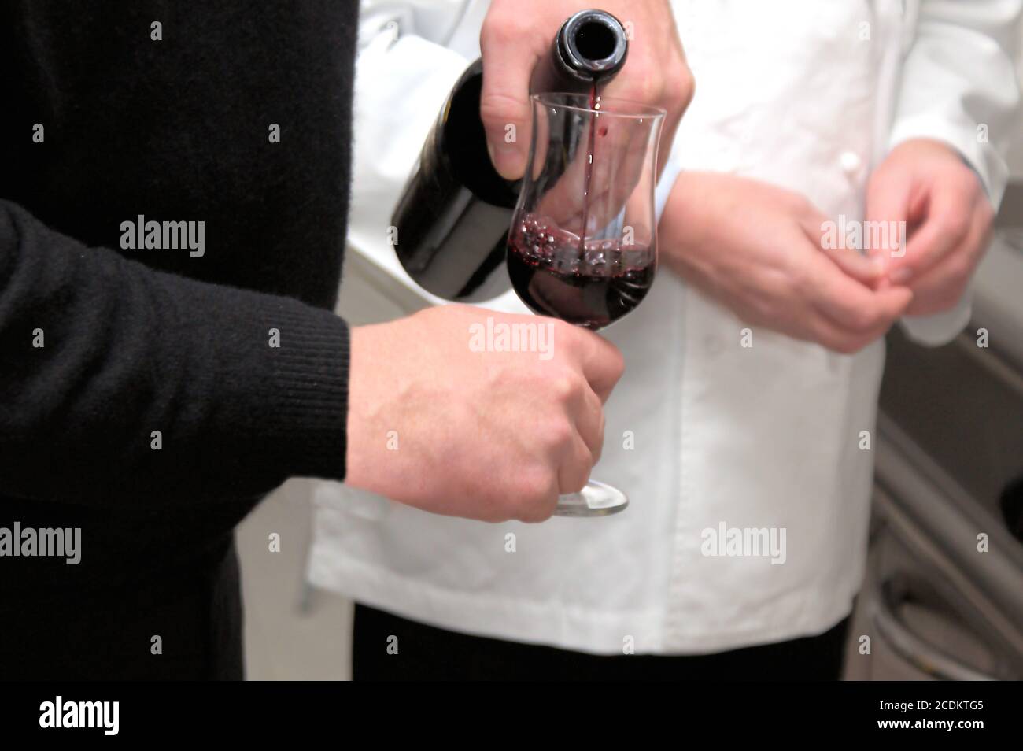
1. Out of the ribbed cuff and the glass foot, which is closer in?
ribbed cuff
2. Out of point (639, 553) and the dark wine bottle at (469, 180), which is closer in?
dark wine bottle at (469, 180)
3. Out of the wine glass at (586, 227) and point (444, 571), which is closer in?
wine glass at (586, 227)
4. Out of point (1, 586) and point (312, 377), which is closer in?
point (312, 377)
